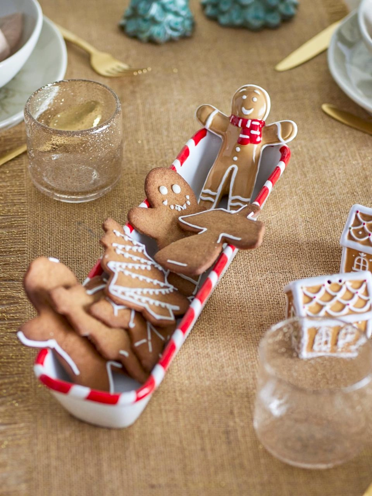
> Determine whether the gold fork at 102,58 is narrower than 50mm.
yep
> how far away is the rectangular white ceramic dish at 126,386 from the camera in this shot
approximately 601mm
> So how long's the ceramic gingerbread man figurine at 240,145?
approximately 104mm
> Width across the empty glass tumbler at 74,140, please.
approximately 79mm
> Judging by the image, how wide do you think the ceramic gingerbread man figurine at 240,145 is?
approximately 73mm
